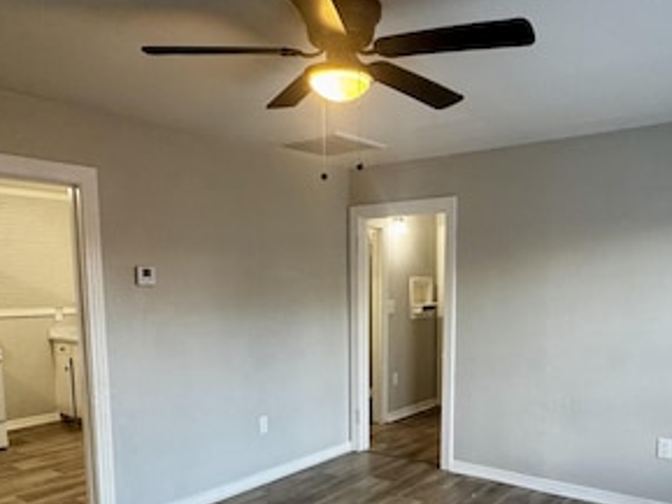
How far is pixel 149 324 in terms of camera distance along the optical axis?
140 inches

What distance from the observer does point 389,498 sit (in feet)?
12.3

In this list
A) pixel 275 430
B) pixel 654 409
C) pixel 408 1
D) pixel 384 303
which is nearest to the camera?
pixel 408 1

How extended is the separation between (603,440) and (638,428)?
9.4 inches

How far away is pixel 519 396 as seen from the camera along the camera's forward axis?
13.2 feet

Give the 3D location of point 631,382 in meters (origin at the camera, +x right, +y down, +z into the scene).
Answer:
(1.90, 0.85, 3.55)

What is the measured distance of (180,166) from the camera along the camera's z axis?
3.82m

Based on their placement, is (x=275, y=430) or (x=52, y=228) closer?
(x=275, y=430)

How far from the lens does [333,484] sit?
4.07m

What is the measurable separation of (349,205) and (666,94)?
2.54 metres

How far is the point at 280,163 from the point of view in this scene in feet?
14.7

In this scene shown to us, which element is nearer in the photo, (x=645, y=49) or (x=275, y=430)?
(x=645, y=49)

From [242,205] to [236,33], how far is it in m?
1.85

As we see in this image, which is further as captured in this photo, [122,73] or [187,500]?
[187,500]

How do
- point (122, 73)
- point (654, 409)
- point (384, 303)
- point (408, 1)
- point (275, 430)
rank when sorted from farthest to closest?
point (384, 303) > point (275, 430) > point (654, 409) > point (122, 73) > point (408, 1)

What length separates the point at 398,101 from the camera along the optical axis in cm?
324

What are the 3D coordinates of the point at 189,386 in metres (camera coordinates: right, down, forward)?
(-0.95, 0.91, 3.73)

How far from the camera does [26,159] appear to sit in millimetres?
3121

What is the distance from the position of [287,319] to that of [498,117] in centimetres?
207

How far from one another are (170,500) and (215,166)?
219 cm

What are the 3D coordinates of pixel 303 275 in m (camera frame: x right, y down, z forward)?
(-0.24, 0.23, 4.60)

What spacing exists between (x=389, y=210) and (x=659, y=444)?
2599mm

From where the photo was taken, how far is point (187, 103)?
3.32 meters
